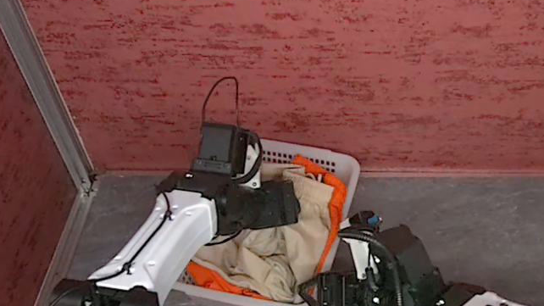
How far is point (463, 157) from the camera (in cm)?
124.0
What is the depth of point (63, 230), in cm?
120.5
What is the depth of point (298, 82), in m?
1.10
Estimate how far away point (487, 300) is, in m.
0.68
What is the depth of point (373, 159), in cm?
125.0
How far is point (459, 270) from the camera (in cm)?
109.7
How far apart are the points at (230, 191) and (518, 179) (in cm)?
69.7
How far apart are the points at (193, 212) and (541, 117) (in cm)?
75.2
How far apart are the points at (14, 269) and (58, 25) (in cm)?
41.4
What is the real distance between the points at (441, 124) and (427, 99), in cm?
6.3
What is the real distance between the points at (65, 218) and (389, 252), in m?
0.80
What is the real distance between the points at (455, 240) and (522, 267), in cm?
12.9
